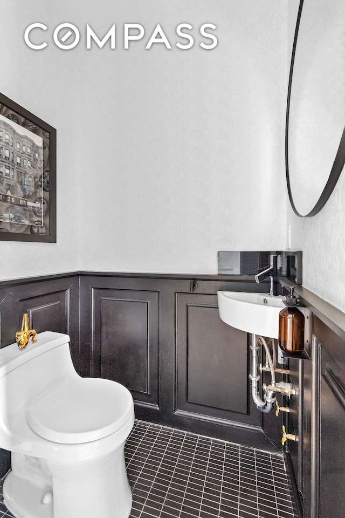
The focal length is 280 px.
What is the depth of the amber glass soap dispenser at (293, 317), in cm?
77.1
